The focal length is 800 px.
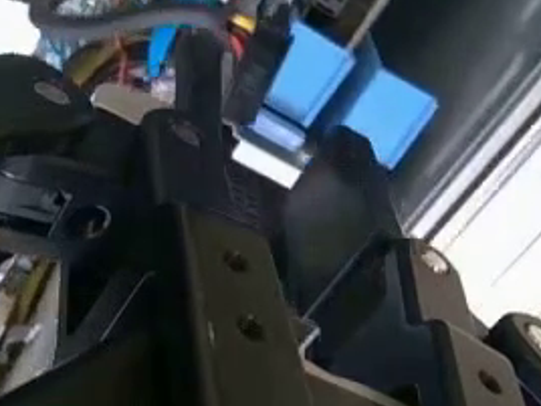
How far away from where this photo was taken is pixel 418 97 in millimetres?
234

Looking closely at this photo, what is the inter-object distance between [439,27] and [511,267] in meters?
0.209

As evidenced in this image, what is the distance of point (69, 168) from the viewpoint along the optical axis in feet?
0.330

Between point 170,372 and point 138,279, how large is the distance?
20mm

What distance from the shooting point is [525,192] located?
1.431 feet

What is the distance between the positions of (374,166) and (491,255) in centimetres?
32.9

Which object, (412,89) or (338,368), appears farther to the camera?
(412,89)

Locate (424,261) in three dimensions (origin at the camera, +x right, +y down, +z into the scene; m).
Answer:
(0.023, 0.009, 0.122)

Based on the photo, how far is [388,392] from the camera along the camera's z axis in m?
0.107

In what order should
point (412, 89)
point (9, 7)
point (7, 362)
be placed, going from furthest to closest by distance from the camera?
1. point (7, 362)
2. point (9, 7)
3. point (412, 89)

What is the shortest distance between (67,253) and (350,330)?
0.142 ft

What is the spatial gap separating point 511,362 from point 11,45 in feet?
0.979

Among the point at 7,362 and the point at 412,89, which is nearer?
the point at 412,89

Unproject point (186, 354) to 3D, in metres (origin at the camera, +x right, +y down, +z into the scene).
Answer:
(-0.008, 0.015, 0.080)

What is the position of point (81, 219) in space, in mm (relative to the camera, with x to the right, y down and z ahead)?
(-25, 2, 107)

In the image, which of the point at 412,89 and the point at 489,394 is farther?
the point at 412,89

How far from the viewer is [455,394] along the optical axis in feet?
0.304

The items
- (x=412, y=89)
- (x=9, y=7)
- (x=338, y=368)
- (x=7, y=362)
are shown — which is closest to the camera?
(x=338, y=368)

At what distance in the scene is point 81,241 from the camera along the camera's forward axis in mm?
106

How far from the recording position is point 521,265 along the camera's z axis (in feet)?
1.517

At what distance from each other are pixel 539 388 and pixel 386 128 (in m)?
0.137

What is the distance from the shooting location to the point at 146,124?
0.116 metres

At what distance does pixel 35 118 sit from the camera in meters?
0.103
